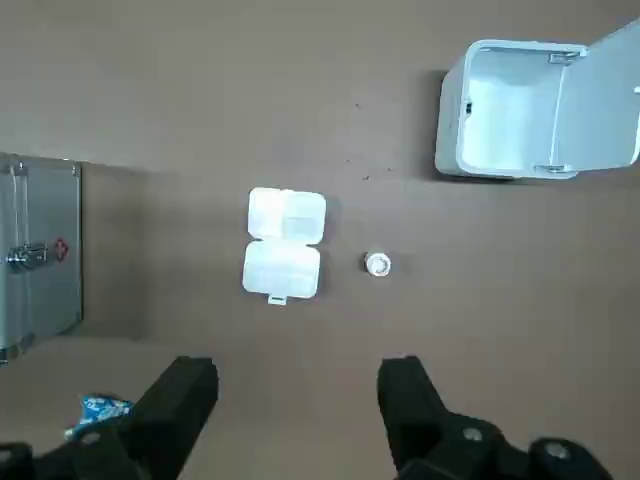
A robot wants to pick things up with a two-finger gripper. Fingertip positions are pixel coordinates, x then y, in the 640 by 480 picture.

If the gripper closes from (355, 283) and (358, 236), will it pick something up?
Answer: No

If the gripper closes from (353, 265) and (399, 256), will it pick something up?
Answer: Yes

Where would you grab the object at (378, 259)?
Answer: [[361, 270], [391, 251]]

